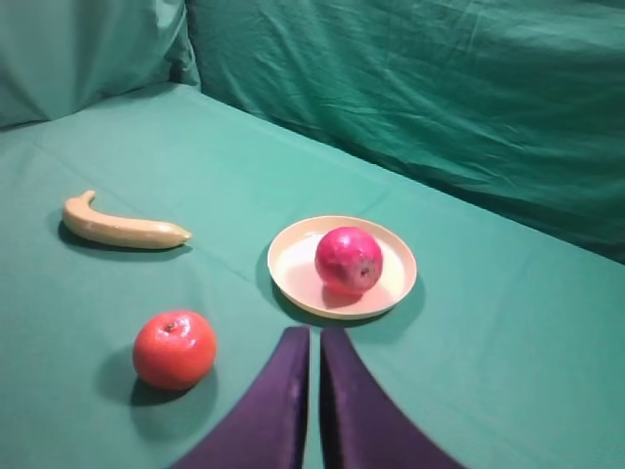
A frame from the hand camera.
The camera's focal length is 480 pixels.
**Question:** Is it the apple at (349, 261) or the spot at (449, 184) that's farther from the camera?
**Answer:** the spot at (449, 184)

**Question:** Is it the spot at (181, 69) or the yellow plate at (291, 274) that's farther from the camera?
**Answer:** the spot at (181, 69)

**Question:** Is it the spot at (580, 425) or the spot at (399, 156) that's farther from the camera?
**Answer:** the spot at (399, 156)

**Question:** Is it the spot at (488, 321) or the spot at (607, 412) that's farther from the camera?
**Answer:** the spot at (488, 321)

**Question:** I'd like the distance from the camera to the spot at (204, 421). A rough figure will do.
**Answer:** 44 cm

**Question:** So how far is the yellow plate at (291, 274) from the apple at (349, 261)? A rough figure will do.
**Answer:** 10 cm

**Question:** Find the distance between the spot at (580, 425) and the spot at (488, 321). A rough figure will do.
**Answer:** 14 cm

